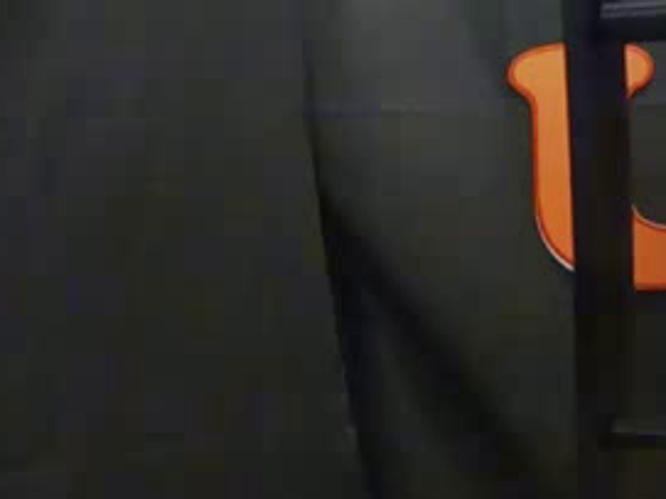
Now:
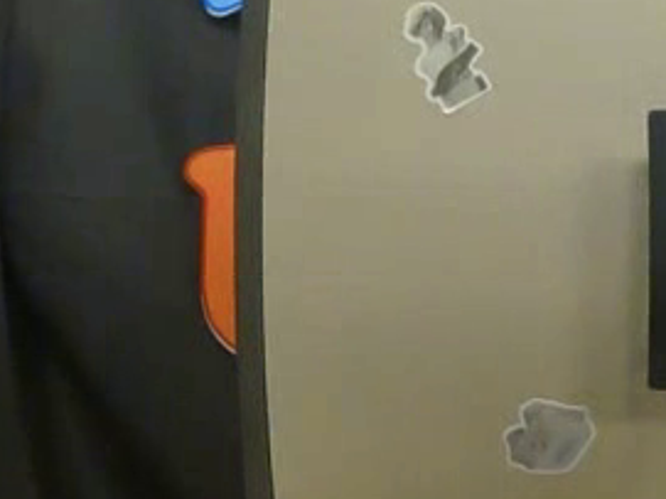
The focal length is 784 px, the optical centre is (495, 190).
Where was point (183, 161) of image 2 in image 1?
[507, 65]
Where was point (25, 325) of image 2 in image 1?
[341, 256]
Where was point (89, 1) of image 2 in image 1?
out of view
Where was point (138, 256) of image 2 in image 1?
[469, 175]
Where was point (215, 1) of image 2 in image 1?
out of view
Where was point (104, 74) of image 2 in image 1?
out of view
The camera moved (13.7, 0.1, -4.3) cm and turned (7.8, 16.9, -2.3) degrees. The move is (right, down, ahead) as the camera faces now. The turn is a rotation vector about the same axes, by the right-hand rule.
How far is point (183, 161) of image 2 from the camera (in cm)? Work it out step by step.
Match in image 1: (507, 65)
Lens distortion: too large to triangulate
Depth by eye ≈ 87.5 cm
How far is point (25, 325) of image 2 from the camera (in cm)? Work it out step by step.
Match in image 1: (341, 256)
Lens distortion: too large to triangulate
Depth by eye ≈ 80.8 cm
